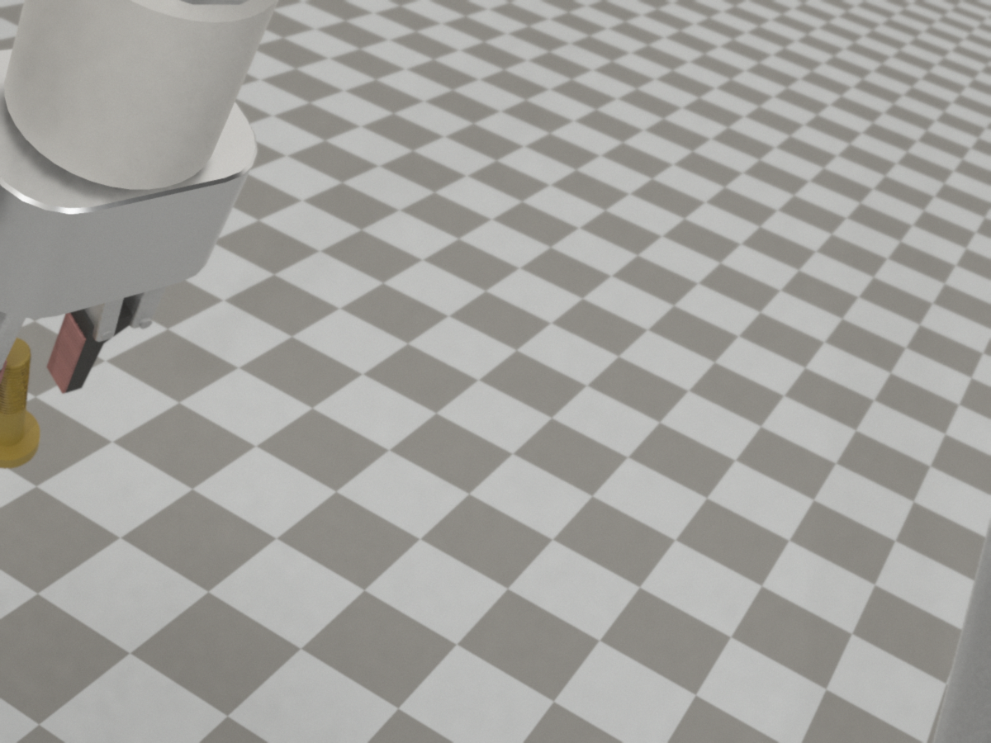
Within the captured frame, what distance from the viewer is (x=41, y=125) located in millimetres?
336

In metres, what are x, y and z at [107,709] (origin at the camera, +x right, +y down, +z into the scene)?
(-0.148, 0.129, 0.507)

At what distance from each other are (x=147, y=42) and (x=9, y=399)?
19.1cm

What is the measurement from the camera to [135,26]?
0.30m

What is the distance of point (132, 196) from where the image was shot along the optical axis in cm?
35.1

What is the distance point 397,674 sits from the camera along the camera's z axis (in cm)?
56.0

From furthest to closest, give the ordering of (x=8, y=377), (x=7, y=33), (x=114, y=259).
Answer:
(x=7, y=33) > (x=8, y=377) > (x=114, y=259)

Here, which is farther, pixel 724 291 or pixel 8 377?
pixel 724 291

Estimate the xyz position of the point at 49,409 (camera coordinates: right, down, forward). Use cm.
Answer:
(-21.9, 1.8, 65.1)

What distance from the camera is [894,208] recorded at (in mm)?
1194

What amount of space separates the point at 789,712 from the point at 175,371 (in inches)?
13.98

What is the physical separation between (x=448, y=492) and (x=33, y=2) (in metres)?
0.40

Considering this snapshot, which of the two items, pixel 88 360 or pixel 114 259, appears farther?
pixel 88 360

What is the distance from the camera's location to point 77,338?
45.1 centimetres

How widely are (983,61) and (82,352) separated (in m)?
1.57

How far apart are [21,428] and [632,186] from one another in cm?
68.8

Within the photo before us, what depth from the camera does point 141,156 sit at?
0.34 m

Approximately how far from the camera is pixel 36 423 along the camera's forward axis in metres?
0.49

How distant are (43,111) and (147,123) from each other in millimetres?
27

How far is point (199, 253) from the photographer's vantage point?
1.301 ft

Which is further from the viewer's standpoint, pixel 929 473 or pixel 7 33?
pixel 7 33

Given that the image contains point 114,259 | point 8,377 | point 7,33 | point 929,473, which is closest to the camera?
point 114,259

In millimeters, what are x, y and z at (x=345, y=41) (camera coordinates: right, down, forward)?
(-135, -298, 1199)
